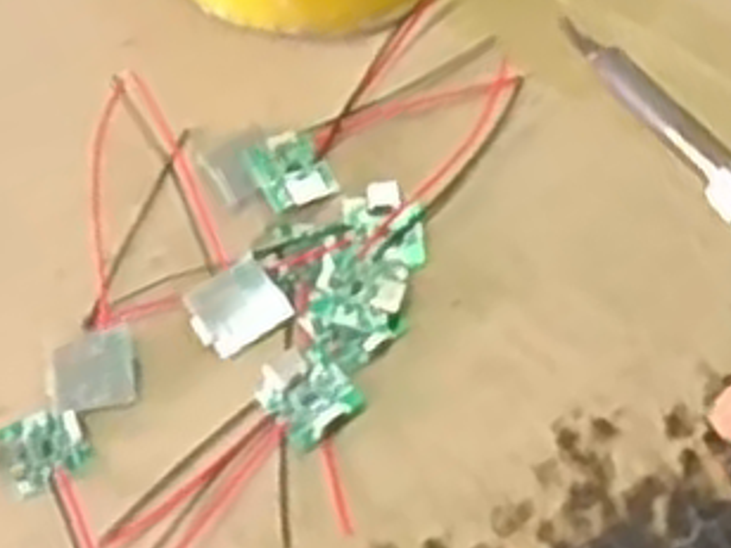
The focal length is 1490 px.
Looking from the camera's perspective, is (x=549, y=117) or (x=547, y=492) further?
(x=549, y=117)

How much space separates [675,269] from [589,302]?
0.82 inches

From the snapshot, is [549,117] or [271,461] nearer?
[271,461]

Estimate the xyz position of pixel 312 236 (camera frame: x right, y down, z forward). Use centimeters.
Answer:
(-1.2, -0.9, 35.3)

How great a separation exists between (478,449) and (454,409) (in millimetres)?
11

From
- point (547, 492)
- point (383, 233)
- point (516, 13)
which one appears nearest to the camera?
point (547, 492)

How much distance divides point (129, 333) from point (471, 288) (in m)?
0.078

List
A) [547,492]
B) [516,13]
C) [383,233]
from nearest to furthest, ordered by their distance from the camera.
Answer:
[547,492] < [383,233] < [516,13]

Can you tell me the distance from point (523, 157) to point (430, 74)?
0.135ft

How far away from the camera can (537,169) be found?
13.87 inches

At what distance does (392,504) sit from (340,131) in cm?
9.9

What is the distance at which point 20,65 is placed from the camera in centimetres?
39.7

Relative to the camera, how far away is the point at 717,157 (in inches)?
11.30

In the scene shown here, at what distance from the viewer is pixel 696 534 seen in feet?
0.997

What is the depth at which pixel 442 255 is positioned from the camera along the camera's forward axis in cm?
34.6

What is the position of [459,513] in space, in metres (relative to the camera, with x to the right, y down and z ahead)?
(0.020, 0.050, 0.313)

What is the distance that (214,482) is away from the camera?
1.069 ft

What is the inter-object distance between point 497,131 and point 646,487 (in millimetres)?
99

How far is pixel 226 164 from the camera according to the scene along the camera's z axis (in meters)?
0.367

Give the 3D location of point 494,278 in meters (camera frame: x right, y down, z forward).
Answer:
(0.030, 0.001, 0.341)

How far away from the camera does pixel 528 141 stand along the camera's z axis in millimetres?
357

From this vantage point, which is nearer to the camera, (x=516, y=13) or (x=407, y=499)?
(x=407, y=499)

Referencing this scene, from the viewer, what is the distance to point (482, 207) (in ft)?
1.149
